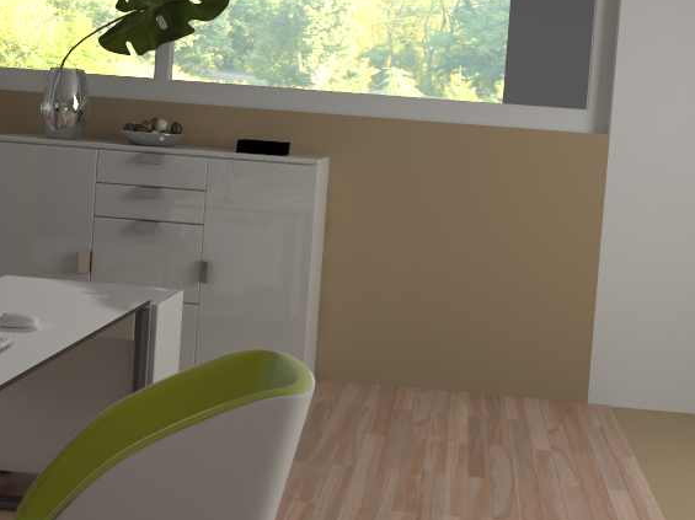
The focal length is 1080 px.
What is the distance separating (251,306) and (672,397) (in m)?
2.06

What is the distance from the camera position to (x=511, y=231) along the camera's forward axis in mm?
5189

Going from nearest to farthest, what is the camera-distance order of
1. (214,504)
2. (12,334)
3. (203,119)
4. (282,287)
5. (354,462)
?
(214,504) → (12,334) → (354,462) → (282,287) → (203,119)

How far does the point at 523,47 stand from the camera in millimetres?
5172

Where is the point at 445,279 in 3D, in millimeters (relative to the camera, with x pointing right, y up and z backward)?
(478, -93, -5254)

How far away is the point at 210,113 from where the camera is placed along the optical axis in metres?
5.27

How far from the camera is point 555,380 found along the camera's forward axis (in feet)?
17.3

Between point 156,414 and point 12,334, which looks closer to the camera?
point 156,414

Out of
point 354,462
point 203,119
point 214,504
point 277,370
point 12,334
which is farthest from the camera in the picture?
point 203,119

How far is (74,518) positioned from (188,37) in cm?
371

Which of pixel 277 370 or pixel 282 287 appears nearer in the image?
pixel 277 370

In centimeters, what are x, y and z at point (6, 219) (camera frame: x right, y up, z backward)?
(-156, 19, -507)

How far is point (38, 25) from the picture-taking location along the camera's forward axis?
5426mm

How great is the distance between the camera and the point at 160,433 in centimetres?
203

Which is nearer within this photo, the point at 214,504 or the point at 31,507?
the point at 214,504

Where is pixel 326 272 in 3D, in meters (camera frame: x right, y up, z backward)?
(-0.10, -0.06, -5.31)

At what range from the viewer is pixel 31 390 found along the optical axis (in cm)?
356

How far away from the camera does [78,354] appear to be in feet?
11.6

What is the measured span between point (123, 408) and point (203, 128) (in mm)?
3120

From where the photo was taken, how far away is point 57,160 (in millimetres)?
5003

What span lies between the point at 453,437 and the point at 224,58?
2.17m

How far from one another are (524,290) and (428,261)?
0.48m

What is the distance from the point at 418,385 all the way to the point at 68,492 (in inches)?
124
